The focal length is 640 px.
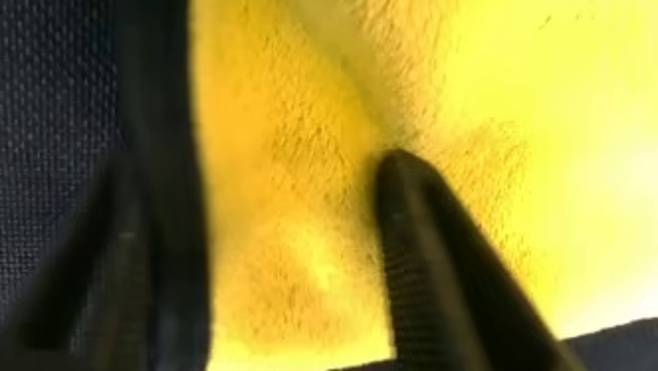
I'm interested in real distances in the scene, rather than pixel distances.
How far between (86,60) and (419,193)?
0.214ft

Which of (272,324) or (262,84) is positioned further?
(272,324)

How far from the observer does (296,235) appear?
0.441ft

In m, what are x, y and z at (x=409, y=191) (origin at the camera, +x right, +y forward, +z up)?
(0.014, 0.123, -0.001)

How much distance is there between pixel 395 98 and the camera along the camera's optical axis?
0.129 metres

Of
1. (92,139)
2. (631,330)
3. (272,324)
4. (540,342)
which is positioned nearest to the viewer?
(540,342)

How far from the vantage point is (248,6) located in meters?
0.114

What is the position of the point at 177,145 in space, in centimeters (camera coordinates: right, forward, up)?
(-2.9, 11.9, 0.8)

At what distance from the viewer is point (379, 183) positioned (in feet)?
0.440

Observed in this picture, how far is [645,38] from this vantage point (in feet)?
0.464

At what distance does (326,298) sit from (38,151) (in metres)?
0.068

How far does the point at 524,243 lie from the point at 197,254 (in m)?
0.073

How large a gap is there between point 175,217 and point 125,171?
0.57 inches

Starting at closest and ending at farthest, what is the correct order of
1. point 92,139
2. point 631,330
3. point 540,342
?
1. point 540,342
2. point 92,139
3. point 631,330

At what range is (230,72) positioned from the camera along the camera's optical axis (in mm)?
117

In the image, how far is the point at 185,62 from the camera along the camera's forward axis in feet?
0.371

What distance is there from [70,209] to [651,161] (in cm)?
12.4

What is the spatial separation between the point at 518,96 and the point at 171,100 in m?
0.070

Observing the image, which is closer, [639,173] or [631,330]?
[639,173]

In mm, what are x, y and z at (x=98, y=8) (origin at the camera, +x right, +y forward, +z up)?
(-40, 107, 31)

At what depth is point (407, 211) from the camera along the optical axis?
120mm

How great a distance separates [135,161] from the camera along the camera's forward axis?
11.8 cm

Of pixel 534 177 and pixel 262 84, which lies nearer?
pixel 262 84
